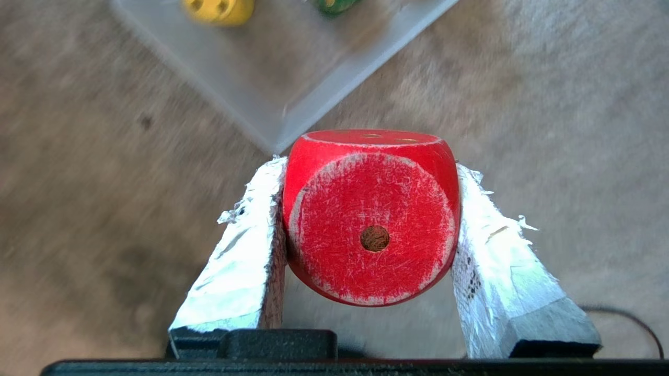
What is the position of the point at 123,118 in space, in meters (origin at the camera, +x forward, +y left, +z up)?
(0.403, 0.255, 0.088)

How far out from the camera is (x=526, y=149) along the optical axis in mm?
410

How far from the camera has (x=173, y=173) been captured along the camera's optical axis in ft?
1.441

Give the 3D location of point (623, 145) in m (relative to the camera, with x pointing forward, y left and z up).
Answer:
(0.405, -0.352, 0.057)

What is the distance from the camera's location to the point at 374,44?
34.5cm

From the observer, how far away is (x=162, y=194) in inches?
17.98

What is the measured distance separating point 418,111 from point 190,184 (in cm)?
30.6

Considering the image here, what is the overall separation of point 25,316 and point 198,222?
1.354 ft

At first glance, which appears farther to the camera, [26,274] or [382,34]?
[26,274]

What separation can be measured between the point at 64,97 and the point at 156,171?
5.00 inches

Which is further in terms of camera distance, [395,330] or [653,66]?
[395,330]

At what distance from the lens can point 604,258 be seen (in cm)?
49.9

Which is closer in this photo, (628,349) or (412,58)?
(412,58)

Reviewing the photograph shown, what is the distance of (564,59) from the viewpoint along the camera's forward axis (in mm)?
357

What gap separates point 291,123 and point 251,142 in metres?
0.081

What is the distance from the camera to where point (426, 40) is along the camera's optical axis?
0.351m

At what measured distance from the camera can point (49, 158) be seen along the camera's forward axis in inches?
17.08

